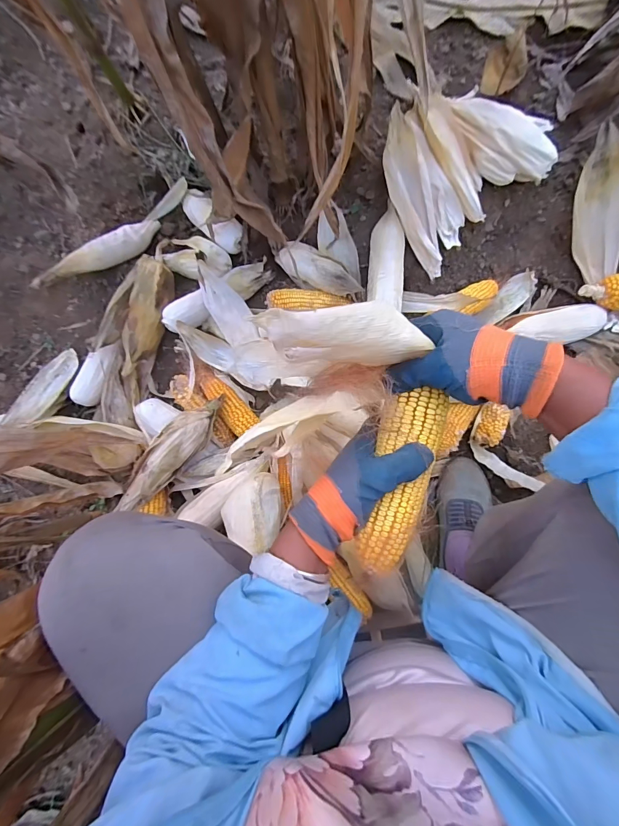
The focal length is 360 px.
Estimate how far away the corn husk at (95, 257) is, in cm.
69.8
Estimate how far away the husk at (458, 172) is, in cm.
61.9
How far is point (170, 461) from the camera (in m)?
0.619
